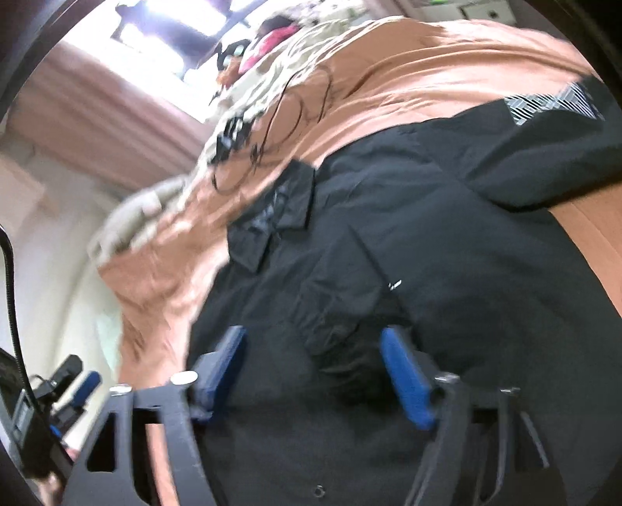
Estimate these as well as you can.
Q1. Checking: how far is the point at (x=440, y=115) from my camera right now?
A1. 22.9 centimetres.

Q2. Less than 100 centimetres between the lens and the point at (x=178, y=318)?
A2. Yes.

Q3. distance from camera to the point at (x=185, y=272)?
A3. 57.8 centimetres.

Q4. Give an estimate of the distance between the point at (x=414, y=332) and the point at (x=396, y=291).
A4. 3.6 centimetres.

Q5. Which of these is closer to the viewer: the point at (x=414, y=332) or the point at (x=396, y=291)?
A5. The point at (x=414, y=332).

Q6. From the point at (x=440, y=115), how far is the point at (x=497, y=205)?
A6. 17.4 centimetres.

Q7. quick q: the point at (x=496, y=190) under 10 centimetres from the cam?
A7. No.

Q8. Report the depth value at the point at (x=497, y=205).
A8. 13.8 centimetres.

